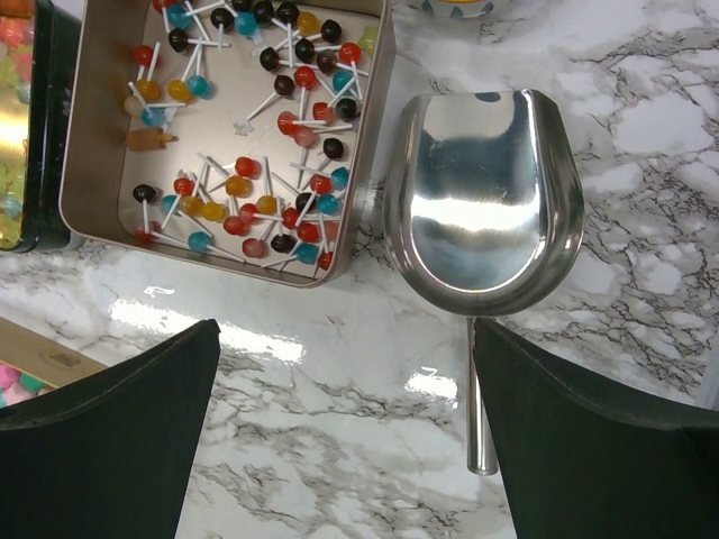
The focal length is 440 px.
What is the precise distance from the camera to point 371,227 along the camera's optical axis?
310 millimetres

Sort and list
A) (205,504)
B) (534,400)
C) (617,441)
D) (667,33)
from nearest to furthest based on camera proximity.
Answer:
(617,441) → (534,400) → (667,33) → (205,504)

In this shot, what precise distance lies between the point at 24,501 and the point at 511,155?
0.279 m

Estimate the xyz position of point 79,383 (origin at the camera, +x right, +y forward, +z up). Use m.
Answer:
(-0.060, 0.093, -0.024)

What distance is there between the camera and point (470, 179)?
283mm

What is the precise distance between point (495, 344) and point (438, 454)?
0.724 feet

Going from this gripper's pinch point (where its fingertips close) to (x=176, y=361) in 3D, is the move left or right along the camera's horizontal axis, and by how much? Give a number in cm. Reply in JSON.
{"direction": "left", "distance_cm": 4.2}

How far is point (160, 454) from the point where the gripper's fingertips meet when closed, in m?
0.066

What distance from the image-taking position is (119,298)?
340 millimetres

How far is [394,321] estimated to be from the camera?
31.3 centimetres

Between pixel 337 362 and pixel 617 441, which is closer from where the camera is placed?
pixel 617 441

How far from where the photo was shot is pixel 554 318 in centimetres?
29.9

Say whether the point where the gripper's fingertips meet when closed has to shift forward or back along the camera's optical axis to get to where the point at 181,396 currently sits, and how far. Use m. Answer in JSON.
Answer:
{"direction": "back", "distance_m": 0.032}

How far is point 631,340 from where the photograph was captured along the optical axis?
11.54 inches

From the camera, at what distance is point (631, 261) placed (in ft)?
0.948

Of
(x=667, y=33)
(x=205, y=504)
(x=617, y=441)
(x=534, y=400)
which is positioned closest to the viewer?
(x=617, y=441)

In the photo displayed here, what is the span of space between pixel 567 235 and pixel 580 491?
205 millimetres

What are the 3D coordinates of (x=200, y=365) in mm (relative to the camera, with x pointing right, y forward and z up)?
(-48, 131, -28)

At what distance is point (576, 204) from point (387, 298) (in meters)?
0.135

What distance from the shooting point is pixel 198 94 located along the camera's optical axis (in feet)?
1.011

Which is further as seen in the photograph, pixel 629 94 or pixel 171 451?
pixel 629 94

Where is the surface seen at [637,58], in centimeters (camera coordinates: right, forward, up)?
(17.6, 27.8, 13.6)

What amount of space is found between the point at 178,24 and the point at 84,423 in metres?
0.313

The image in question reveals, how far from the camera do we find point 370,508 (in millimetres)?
328

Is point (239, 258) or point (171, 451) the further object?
point (239, 258)

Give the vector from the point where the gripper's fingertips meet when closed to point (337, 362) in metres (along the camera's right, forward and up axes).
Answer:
(-0.012, 0.172, -0.046)

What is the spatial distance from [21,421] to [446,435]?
28.7cm
